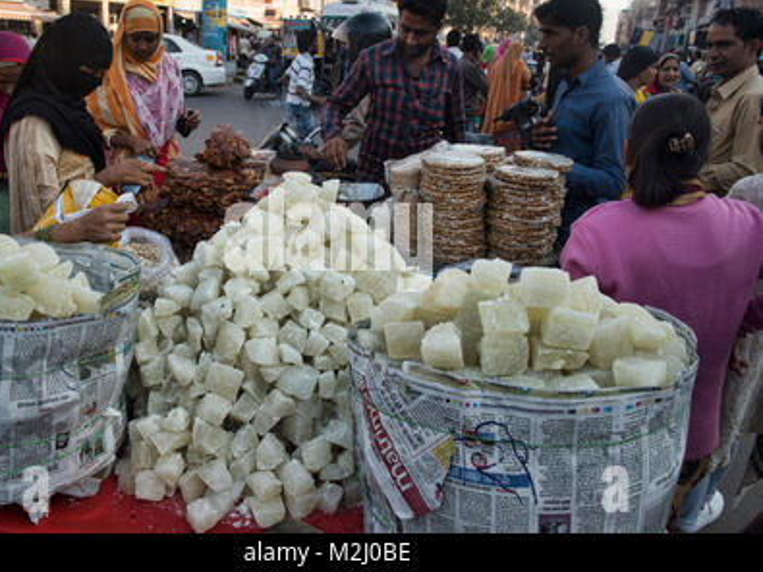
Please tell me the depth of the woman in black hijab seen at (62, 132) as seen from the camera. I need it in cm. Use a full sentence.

The distance between the lens and the woman in black hijab seen at (62, 132) is 203.4 centimeters.

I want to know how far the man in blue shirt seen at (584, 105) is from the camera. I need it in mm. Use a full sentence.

The camera is separated from the man in blue shirt seen at (584, 105) by 2284 millimeters.

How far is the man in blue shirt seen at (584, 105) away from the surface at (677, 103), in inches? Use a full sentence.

The actual distance between the man in blue shirt seen at (584, 105) and the surface at (677, 103) is close to 32.3 inches.

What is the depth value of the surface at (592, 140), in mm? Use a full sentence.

The distance from the camera to the surface at (592, 140) is 2320 millimeters.

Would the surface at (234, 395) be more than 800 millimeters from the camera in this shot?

Yes

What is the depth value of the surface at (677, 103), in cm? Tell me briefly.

The surface at (677, 103) is at a depth of 148.4 centimeters.

